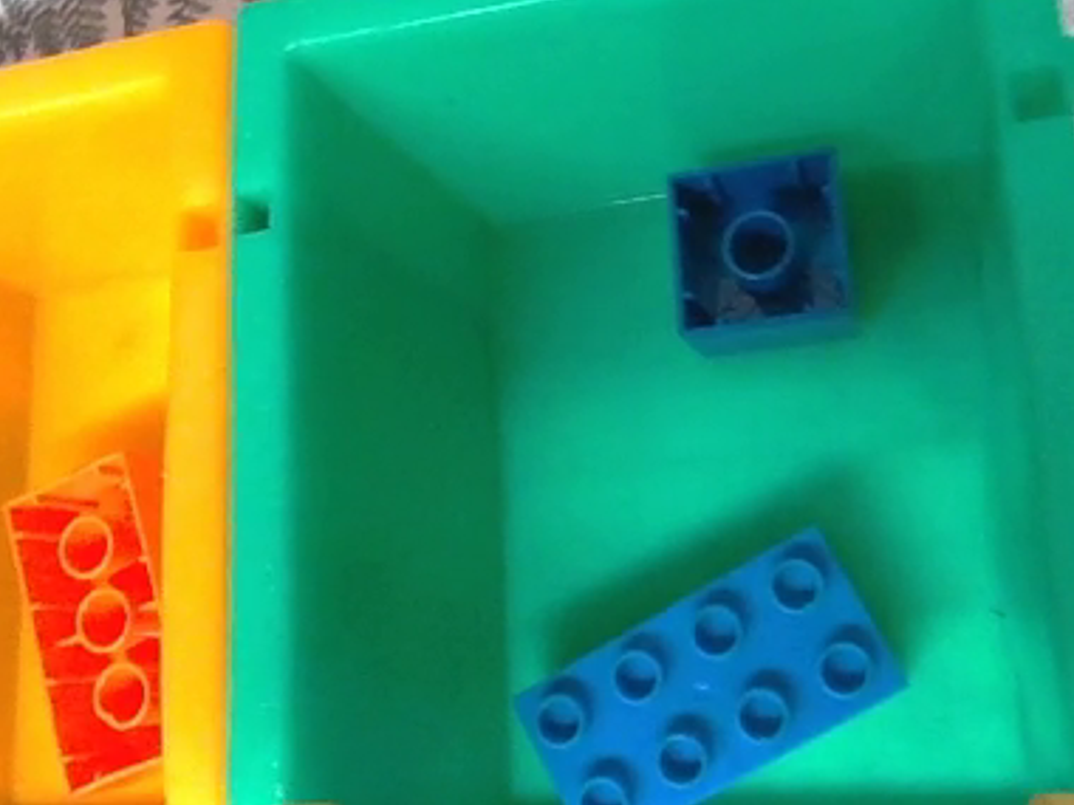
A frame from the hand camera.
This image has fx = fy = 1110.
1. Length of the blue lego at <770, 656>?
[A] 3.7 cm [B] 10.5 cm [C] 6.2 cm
[C] 6.2 cm
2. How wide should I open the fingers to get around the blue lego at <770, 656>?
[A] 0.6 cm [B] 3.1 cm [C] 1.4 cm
[B] 3.1 cm
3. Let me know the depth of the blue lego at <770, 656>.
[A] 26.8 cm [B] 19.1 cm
[B] 19.1 cm
